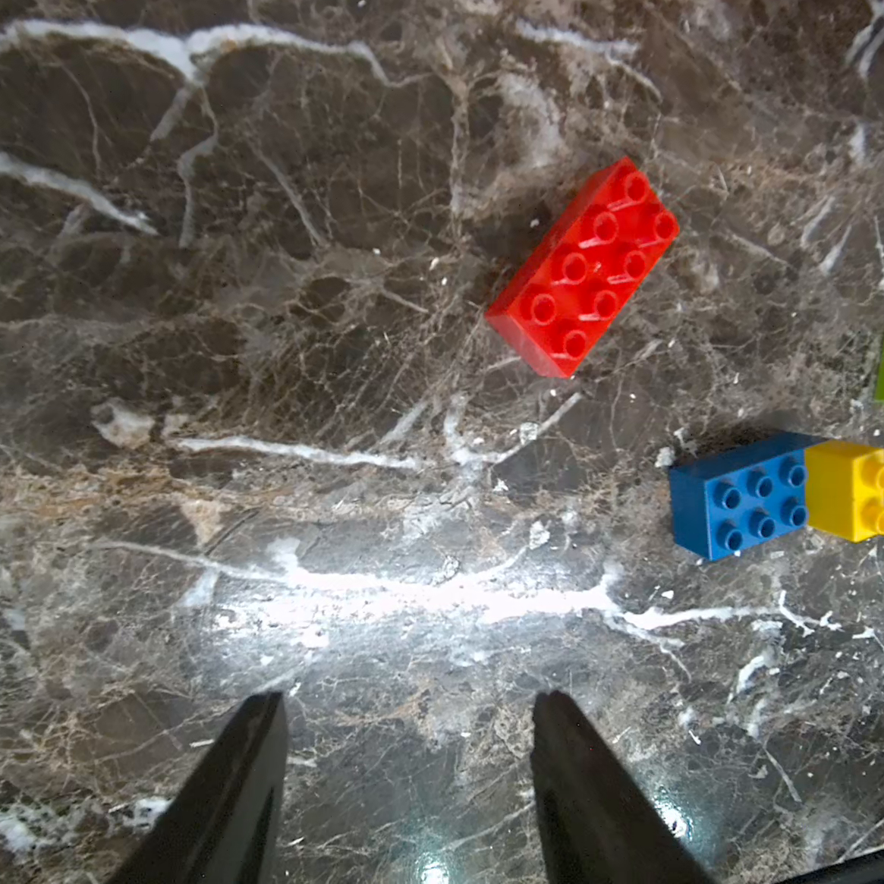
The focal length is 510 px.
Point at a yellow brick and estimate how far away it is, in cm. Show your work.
Pixel: (850, 474)
Edge pixels: (850, 442), (850, 540)
Apparent size = 540 - 442 = 98 px
Physical size ≈ 3.5 cm
Depth = focal length · physical size / apparent size = 510 · 3.5 / 98 = 18.2 cm
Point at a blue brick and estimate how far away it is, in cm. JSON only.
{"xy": [739, 493], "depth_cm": 19.4}
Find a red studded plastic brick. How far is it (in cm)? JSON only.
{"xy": [582, 275], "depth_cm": 16.4}
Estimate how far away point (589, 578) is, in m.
0.21
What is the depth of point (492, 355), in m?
0.18
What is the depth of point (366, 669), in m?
0.19
